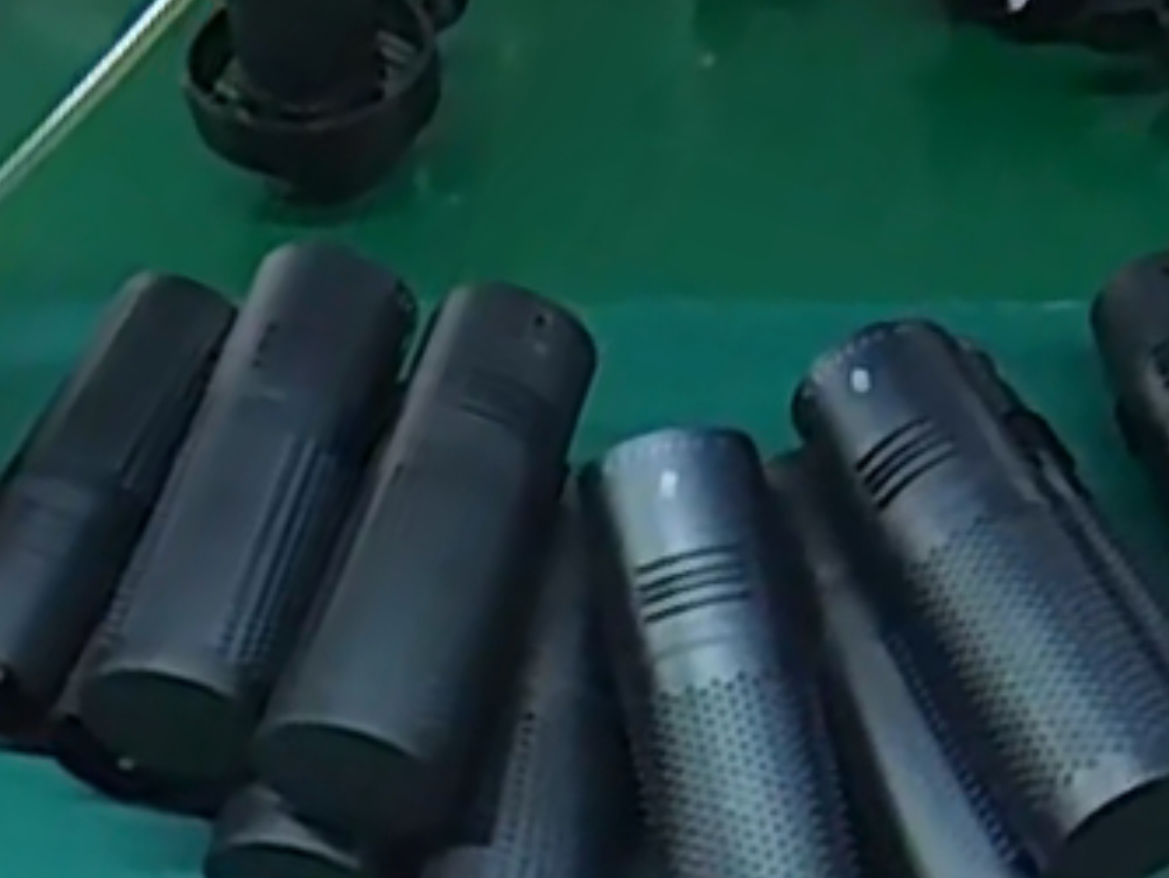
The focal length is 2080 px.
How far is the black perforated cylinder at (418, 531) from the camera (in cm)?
59.6
